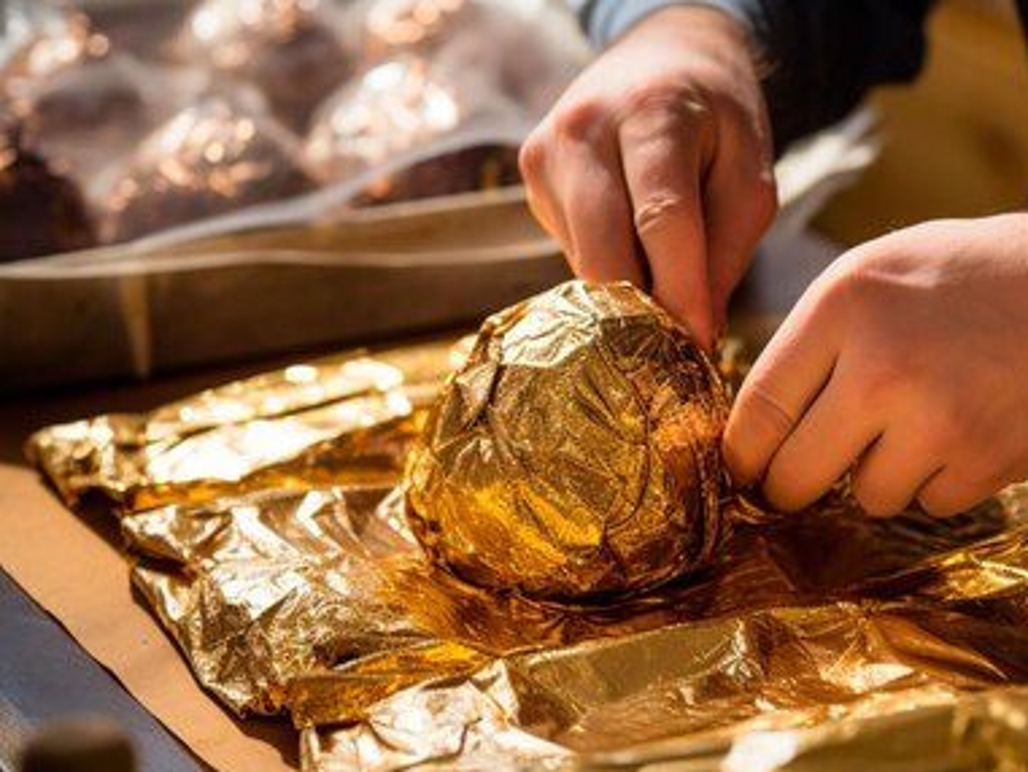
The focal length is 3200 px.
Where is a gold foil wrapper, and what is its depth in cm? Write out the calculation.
Pixel: (576, 449)
Opposite edges: (441, 560), (694, 346)
Apparent size = √((694 − 441)² + (560 − 346)²) = 331 px
Real size ≈ 10.0 cm
Distance = focal length × real size / apparent size = 3200 × 10.0 / 331 = 96.7 cm
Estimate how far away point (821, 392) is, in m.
0.953
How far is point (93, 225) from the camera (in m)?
1.220
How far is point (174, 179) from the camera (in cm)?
122.9
